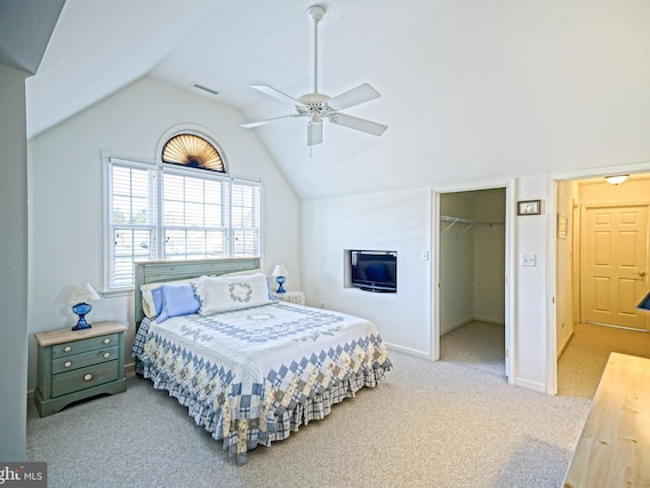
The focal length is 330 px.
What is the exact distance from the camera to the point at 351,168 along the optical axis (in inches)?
176

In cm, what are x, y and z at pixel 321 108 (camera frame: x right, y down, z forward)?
(-2, -97, 237)

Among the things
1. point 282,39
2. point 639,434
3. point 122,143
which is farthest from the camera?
point 122,143

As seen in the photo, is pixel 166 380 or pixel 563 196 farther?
pixel 563 196

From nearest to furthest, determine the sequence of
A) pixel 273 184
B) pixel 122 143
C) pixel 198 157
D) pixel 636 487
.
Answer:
pixel 636 487 < pixel 122 143 < pixel 198 157 < pixel 273 184

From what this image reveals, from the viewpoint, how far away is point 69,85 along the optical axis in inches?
86.2

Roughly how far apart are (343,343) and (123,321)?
96.9 inches

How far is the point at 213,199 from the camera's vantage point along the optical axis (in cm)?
451

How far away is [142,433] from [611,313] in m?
6.88

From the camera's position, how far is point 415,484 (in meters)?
2.00

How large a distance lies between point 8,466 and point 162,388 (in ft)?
7.14

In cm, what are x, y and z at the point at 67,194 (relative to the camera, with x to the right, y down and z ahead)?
(-254, -49, 335)

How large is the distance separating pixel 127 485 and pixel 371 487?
1.48m

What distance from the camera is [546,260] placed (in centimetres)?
327

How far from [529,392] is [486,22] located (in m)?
3.32

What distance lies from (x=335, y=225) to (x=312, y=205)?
60 centimetres

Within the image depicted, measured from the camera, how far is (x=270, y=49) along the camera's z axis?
3.01 metres

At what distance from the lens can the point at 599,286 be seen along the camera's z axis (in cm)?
558

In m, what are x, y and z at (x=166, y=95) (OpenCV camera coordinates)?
(-1.89, -1.77, 4.00)

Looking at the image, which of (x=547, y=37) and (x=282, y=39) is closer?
(x=547, y=37)

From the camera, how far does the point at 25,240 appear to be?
3.64 ft

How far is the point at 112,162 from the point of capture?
3618mm

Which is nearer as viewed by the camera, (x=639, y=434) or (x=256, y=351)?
(x=639, y=434)
